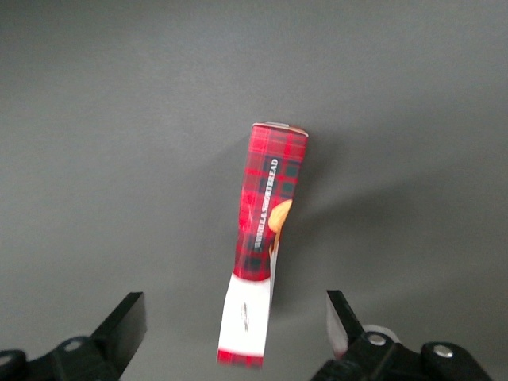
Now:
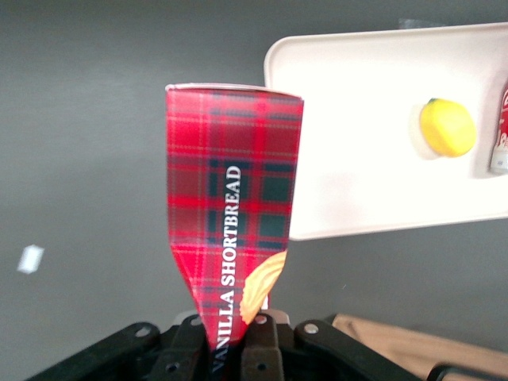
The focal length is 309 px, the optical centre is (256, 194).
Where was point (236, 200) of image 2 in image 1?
moved
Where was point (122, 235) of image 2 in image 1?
[374, 161]
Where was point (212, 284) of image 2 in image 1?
moved
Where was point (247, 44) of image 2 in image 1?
out of view
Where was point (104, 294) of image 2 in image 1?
[362, 246]
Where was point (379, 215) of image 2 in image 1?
out of view
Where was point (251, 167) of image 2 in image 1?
moved
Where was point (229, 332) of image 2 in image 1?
moved
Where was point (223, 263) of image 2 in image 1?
moved
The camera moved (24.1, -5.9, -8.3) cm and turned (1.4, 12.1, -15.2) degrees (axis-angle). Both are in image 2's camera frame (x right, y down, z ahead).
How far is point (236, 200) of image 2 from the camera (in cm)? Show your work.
In image 1: it moved, so can't triangulate
Depth by eye ≈ 9.0 cm
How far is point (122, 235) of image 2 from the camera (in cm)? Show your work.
In image 1: (374, 161)
Lens distortion: small
Without the rotation = (374, 161) rotated by (-1.4, -12.1, 15.2) degrees = (308, 192)
Disparity in x = 308 - 122 = 186 px
Pixels from centre = 308 - 256 = 52 px
Depth = (focal length · move right - pixels from centre · move ahead) / disparity = (309 · 24.1 - 52 · (-8.3)) / 186 = (7446.9 - (-431.6)) / 186 = 7878.5 / 186 = 42.4 cm
